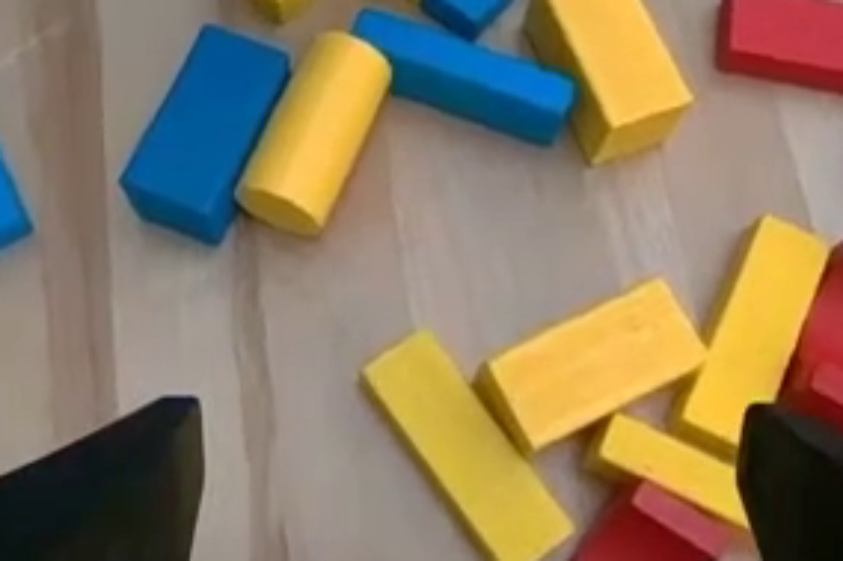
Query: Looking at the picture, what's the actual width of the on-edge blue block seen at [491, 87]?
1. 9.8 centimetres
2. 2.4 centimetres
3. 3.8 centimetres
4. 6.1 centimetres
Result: 2. 2.4 centimetres
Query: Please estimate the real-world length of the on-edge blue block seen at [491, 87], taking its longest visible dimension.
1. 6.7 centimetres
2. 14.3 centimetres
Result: 1. 6.7 centimetres
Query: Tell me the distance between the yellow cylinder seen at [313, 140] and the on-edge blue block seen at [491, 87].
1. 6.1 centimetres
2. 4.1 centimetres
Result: 1. 6.1 centimetres
